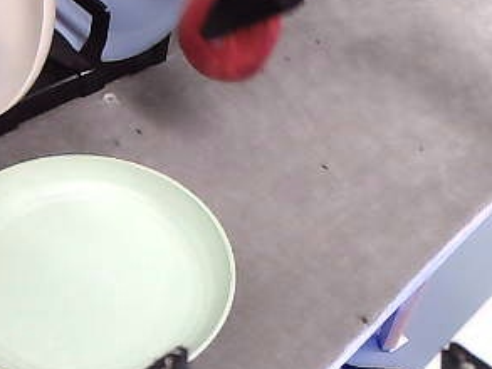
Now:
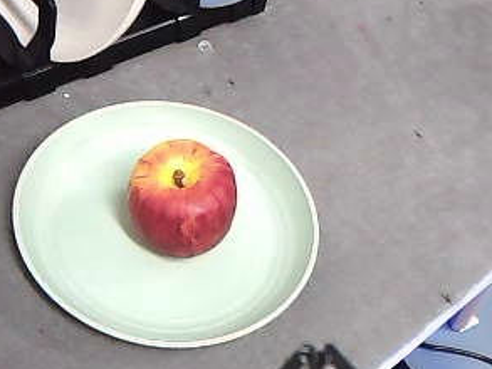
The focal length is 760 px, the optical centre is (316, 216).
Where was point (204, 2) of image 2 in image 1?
[105, 56]
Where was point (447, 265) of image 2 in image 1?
[361, 288]
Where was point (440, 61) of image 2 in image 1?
[339, 95]
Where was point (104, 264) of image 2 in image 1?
[25, 320]
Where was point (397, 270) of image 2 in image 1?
[314, 297]
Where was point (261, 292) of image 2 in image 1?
[183, 332]
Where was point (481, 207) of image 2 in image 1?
[388, 229]
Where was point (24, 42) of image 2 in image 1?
out of view
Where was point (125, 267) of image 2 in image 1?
[45, 321]
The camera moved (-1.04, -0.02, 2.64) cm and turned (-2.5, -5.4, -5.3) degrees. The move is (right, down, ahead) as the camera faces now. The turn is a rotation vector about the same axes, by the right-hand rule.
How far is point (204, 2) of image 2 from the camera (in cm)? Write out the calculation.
Match in image 1: (105, 56)
Lens distortion: small
Corrected for the turn = (105, 56) rotated by (2.5, 5.4, 5.3) degrees = (195, 9)
Shift in x = 195 − 204 = -9 px, too small to triangulate
Estimated depth ≈ 61.8 cm
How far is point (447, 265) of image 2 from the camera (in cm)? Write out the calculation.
Match in image 1: (361, 288)
Lens distortion: small
Corrected for the turn = (361, 288) rotated by (2.5, 5.4, 5.3) degrees = (428, 262)
Shift in x = 428 − 447 = -19 px
Pixels from centre = 428 − 316 = 112 px
Depth = (focal length × move right − pixels from centre × move ahead) ÷ shift = (760 × (-1.04) − 112 × 2.64) ÷ (-19) = (-790.4 − 295.68) ÷ (-19) = -1086.08 ÷ (-19) = 57.2 cm
